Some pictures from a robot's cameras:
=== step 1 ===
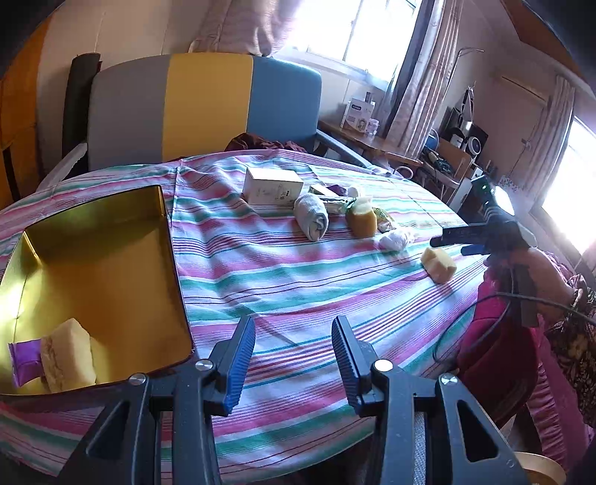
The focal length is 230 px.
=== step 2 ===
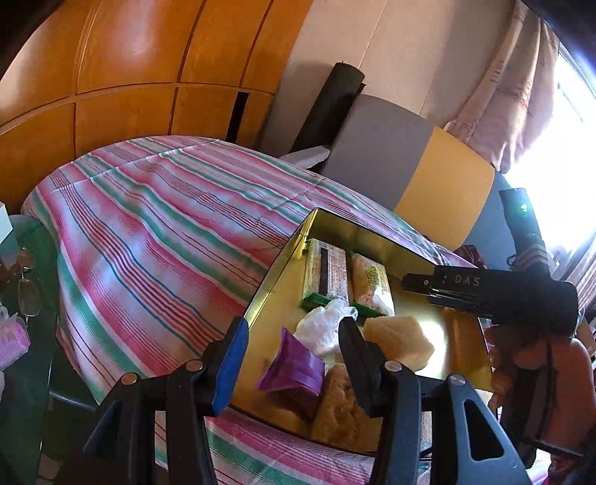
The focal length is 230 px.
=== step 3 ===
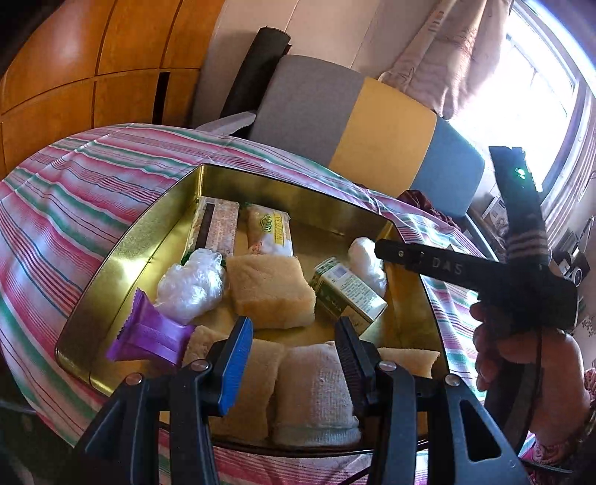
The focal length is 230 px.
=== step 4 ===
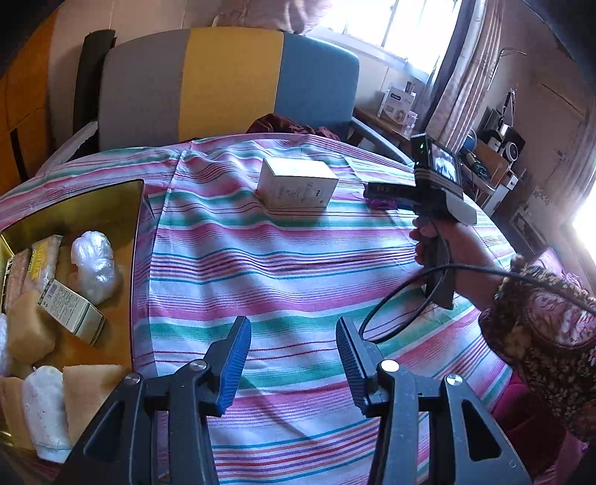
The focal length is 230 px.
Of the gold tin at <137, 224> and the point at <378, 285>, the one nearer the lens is the gold tin at <137, 224>.
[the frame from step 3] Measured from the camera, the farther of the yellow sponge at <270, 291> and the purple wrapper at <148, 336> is the yellow sponge.
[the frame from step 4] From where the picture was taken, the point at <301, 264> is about 9.5 inches away.
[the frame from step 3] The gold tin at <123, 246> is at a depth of 5.7 inches.
